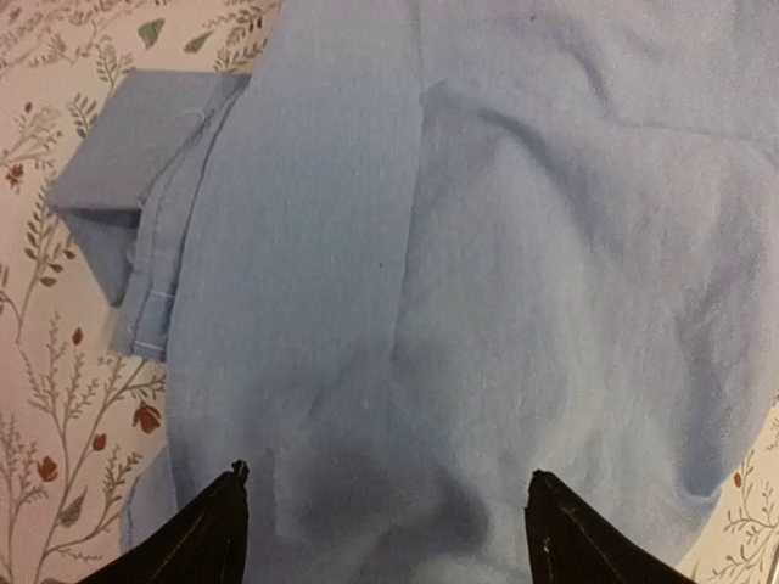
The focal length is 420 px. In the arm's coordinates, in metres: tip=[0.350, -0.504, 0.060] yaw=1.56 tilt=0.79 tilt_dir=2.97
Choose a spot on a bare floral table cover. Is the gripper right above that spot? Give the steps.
Bare floral table cover: pixel (82, 408)
Going straight down, the gripper lands at: (365, 473)
Offset right in the picture ≈ -0.115 m
Offset up in the picture ≈ 0.015 m
Picture right, in the arm's axes = (cos(yaw), sin(yaw)) = (cos(1.56), sin(1.56)) = (0.011, 1.000)
Picture up, in the arm's axes = (-sin(yaw), cos(yaw)) = (-1.000, 0.011)
Move = offset right × picture right + offset up × picture up = -0.115 × (0.011, 1.000) + 0.015 × (-1.000, 0.011) = (-0.016, -0.115) m
Goal = tip + move = (0.350, -0.504) + (-0.016, -0.115) = (0.334, -0.619) m
Distance to move = √((-0.016)² + (-0.115)²) = 0.116 m
Lined up (within 0.02 m)? 0.116 ≥ 0.02, so no
